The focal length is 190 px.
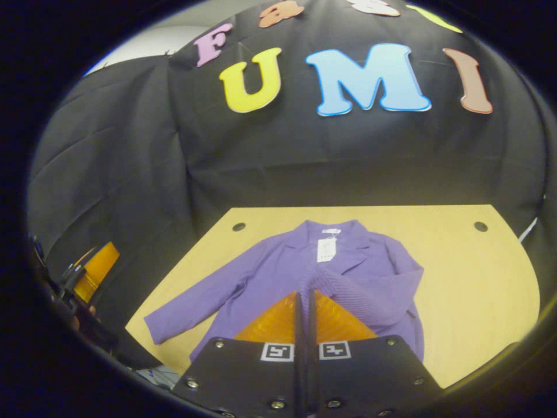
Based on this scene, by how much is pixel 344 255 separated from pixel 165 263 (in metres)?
1.006

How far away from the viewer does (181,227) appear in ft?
3.296

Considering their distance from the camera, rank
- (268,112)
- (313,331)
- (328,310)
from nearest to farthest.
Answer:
(313,331)
(328,310)
(268,112)

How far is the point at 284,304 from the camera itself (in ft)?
0.387

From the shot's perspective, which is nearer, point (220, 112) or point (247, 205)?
point (220, 112)

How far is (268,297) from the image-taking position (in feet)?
1.155

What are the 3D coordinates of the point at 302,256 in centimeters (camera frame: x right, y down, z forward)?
(5.8, 13.3, 44.5)

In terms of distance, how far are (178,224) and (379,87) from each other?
1.178 metres

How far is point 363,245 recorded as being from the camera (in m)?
0.416

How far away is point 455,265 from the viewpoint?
0.855ft

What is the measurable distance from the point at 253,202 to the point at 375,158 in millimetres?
538

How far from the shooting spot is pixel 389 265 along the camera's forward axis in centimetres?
33.3

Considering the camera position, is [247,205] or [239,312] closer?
[239,312]

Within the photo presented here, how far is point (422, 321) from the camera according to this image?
0.197m

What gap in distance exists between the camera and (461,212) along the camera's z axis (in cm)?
39.3

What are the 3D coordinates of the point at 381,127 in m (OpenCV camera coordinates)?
(0.290, -0.276, 0.435)

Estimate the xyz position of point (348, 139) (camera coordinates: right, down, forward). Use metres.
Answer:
(0.209, -0.244, 0.505)

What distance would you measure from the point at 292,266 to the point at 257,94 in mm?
640

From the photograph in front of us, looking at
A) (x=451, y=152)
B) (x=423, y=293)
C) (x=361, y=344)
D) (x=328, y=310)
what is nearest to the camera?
(x=361, y=344)

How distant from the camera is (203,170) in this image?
2.803 ft

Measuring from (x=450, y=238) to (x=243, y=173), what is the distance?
0.783 meters

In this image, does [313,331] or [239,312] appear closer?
[313,331]

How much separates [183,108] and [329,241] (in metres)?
0.973
